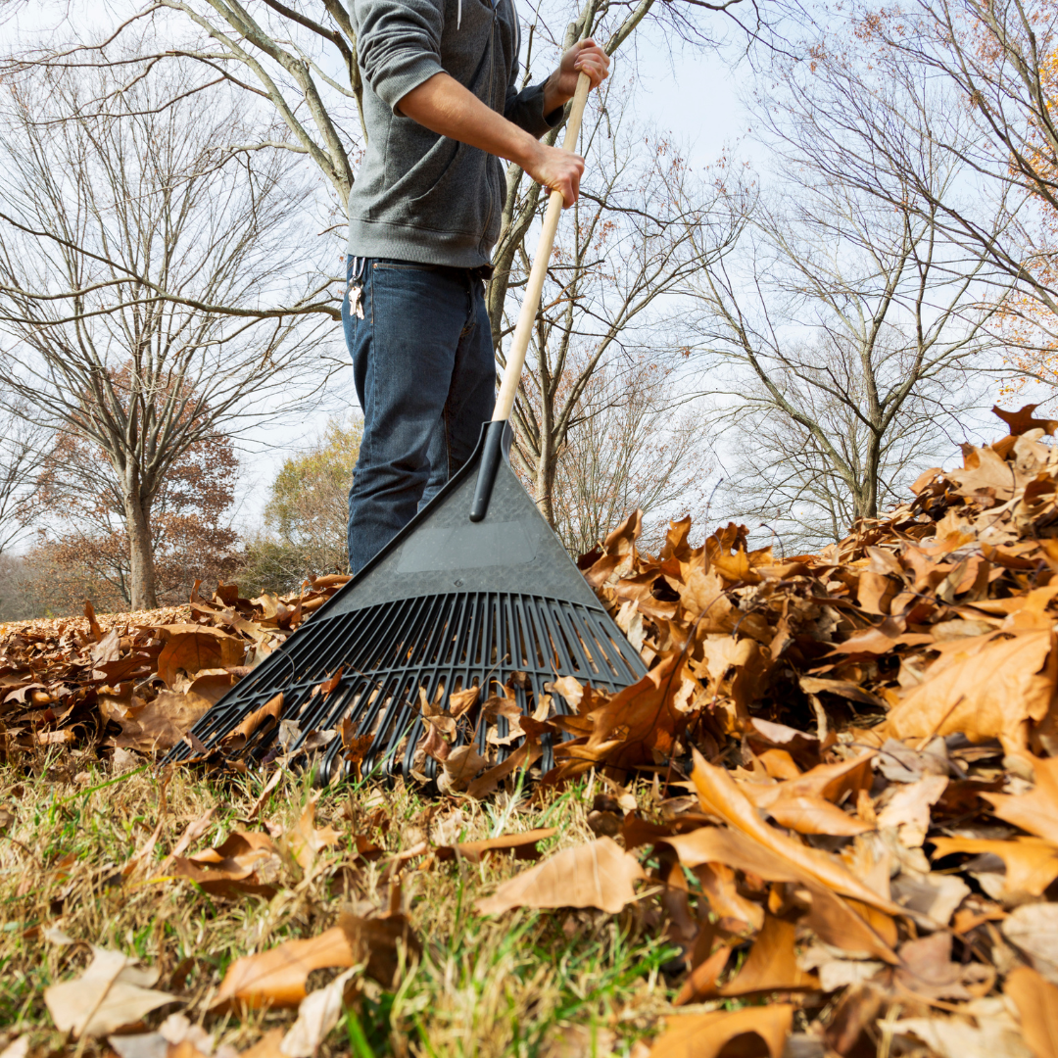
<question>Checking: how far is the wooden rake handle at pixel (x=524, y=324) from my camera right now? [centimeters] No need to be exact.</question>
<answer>Its depth is about 159 cm.</answer>
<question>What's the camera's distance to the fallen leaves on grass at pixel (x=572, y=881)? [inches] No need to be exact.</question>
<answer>Depth: 31 in.</answer>
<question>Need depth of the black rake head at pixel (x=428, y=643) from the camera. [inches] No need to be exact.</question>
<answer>49 in or so.</answer>
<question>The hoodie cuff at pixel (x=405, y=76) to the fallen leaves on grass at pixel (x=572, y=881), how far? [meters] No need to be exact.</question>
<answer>It comes to 1.32 m.</answer>
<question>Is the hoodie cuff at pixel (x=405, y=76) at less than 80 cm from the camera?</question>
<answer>no</answer>
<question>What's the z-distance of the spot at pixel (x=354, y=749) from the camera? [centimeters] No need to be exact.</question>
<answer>Approximately 110 cm.</answer>
